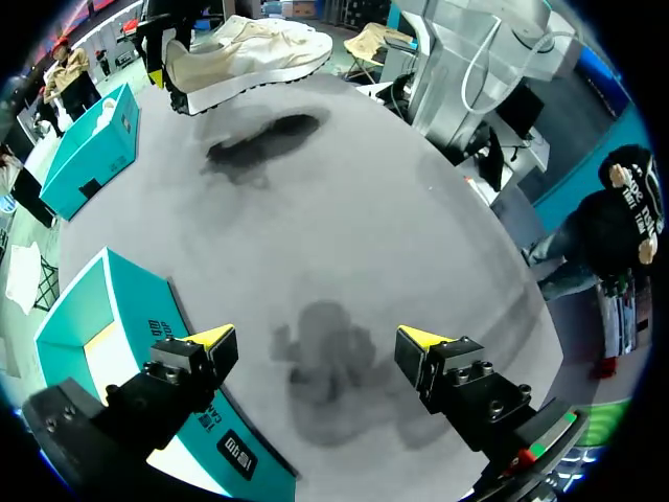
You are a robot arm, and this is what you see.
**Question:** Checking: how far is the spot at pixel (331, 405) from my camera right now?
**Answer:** approximately 9.6 in

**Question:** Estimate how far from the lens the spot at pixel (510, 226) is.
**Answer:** approximately 46.0 in

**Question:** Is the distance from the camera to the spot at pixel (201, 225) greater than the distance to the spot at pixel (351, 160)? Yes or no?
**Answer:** no

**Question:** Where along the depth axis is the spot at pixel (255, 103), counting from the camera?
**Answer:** approximately 17.6 in

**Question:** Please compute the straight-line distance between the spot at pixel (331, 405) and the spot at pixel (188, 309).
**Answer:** approximately 9.5 in

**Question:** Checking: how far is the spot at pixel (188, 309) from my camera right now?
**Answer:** approximately 10.6 in

